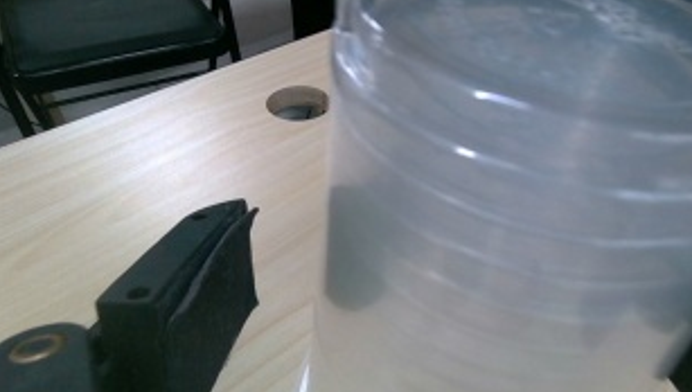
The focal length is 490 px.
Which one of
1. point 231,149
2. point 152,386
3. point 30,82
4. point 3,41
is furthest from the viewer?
point 3,41

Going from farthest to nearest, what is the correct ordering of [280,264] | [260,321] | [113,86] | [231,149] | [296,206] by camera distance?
1. [113,86]
2. [231,149]
3. [296,206]
4. [280,264]
5. [260,321]

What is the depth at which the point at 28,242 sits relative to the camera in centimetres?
27.5

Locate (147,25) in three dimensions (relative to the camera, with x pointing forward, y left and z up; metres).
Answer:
(0.992, 0.388, 0.335)

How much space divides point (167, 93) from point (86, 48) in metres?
0.656

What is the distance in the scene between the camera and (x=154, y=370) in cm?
6.7

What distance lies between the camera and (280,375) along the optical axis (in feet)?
0.718

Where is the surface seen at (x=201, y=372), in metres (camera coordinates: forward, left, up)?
(0.076, 0.022, -0.027)

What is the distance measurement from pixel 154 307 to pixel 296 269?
0.651ft

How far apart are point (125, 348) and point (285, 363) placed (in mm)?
166

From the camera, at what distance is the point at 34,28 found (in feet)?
3.172

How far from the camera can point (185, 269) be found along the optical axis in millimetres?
74

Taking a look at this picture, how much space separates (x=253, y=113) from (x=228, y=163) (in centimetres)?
5.9

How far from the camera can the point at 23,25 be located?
0.971 metres

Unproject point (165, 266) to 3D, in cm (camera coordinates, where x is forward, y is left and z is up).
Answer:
(7.4, 2.6, -1.0)

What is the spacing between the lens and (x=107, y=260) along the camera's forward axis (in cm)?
26.6

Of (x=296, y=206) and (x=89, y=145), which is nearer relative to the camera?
(x=296, y=206)

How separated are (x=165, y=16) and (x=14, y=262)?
0.880 metres

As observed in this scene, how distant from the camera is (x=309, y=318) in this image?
0.788 feet

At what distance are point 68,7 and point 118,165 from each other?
90.1cm

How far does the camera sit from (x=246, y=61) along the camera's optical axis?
425 millimetres

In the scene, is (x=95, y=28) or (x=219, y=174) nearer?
(x=219, y=174)

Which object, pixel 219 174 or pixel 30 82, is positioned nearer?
pixel 219 174
